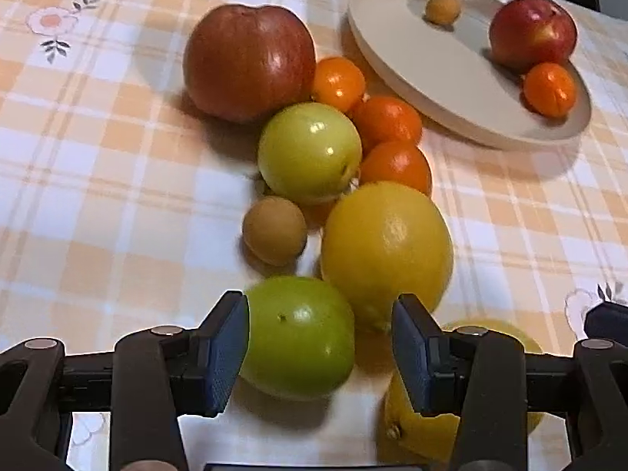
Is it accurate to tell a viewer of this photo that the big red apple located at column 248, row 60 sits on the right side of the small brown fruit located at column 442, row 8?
no

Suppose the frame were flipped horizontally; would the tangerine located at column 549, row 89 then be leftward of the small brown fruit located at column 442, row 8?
yes

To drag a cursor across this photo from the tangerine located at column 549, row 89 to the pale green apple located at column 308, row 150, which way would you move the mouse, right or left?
left

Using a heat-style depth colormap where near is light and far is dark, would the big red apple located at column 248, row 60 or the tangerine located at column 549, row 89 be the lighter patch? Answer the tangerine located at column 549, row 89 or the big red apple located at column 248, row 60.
the big red apple

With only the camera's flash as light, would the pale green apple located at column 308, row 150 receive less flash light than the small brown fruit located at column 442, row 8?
no

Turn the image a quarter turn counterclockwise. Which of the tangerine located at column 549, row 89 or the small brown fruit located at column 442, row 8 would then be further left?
the small brown fruit

